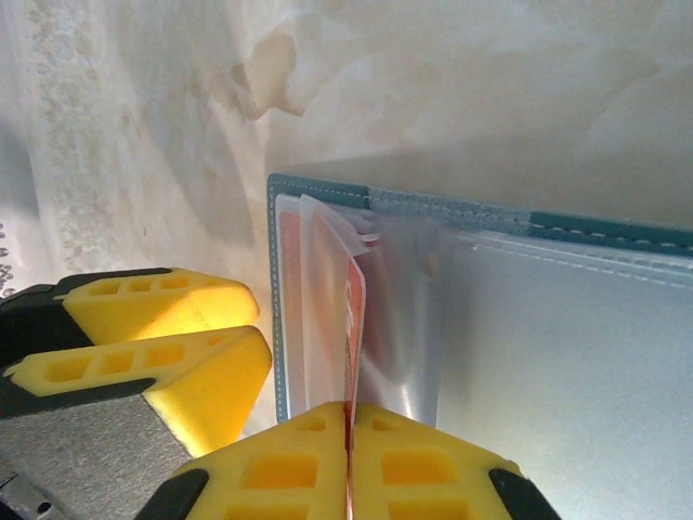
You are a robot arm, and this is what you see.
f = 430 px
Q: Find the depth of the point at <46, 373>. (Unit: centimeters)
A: 10.7 centimetres
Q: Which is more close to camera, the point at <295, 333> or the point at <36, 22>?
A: the point at <295, 333>
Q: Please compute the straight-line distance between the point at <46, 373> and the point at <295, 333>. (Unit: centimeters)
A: 7.9 centimetres
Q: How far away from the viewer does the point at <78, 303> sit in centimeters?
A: 14.2 centimetres
